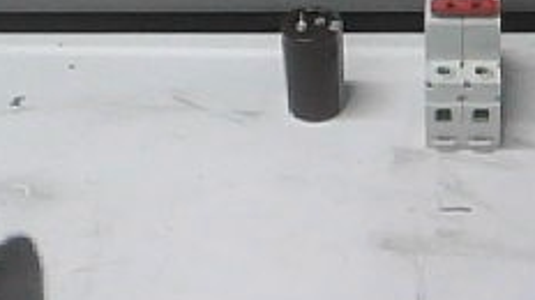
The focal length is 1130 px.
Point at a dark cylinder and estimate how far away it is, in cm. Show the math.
Pixel: (307, 28)
Endpoints: (312, 8), (312, 121)
Size in pixels = 121 - 8 = 113 px
True size ≈ 5.8 cm
Distance = focal length × true size / size in pixels = 1130 × 5.8 / 113 = 58.0 cm
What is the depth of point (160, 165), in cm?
54.6
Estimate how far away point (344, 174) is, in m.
0.533
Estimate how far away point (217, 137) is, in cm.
56.0
